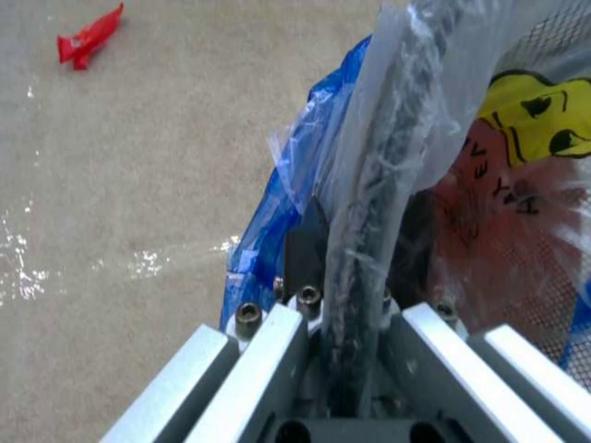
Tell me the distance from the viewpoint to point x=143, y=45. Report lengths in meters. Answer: 0.813 m
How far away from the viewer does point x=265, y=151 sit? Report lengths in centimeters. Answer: 69.8 cm
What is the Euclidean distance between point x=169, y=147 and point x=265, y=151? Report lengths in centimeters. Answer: 21.2 cm
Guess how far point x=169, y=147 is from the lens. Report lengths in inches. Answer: 26.2 in
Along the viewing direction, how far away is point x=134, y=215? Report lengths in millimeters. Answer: 572 mm
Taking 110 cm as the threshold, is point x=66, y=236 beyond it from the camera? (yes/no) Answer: no
